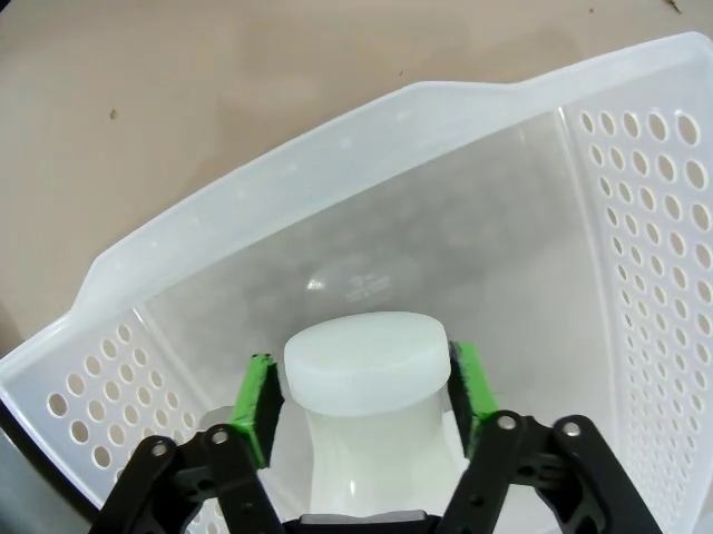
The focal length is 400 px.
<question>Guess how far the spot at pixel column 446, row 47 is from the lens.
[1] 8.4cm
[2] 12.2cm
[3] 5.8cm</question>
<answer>2</answer>
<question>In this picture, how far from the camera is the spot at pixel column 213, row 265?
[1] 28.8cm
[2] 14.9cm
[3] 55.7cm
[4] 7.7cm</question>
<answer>2</answer>
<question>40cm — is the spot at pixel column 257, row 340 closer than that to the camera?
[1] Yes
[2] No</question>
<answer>1</answer>
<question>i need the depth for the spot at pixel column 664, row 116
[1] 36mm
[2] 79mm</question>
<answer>2</answer>
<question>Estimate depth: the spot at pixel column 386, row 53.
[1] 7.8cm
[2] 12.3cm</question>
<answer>2</answer>
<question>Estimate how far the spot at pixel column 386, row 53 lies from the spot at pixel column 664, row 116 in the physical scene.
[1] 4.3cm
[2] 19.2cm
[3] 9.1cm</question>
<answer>3</answer>
